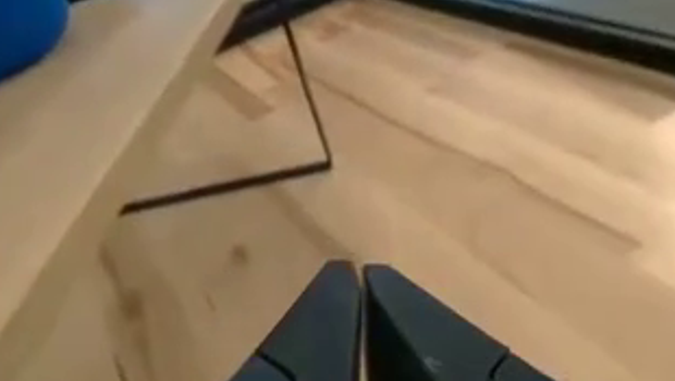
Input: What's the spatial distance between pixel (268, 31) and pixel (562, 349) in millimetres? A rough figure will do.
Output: around 534 millimetres
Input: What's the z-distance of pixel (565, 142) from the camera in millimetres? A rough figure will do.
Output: around 409 millimetres
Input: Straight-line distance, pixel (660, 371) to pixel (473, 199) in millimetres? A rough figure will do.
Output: around 145 millimetres
